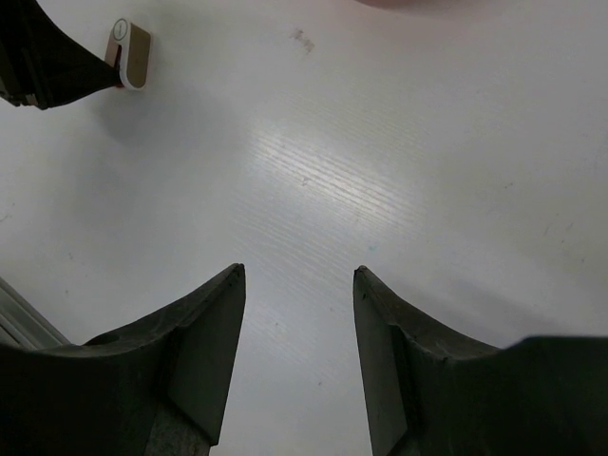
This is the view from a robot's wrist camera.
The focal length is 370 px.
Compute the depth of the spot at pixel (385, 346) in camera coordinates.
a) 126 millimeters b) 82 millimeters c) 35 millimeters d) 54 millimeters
b
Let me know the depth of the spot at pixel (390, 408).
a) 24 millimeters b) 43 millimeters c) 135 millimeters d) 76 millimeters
d
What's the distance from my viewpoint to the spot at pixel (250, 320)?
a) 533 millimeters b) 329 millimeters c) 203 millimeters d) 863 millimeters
b
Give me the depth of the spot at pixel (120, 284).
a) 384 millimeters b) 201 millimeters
a
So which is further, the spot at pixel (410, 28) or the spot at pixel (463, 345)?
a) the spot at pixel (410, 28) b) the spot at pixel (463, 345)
a
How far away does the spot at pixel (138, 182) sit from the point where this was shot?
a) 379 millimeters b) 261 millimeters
a
